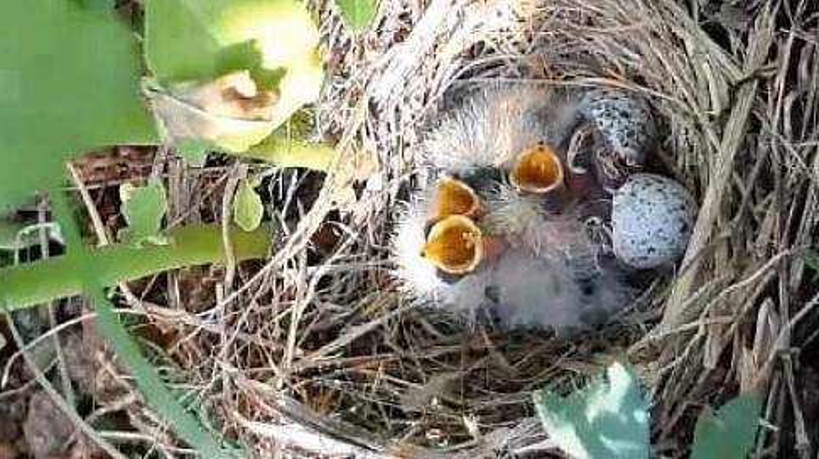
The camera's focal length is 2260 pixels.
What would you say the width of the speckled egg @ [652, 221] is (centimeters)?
1.4 centimetres
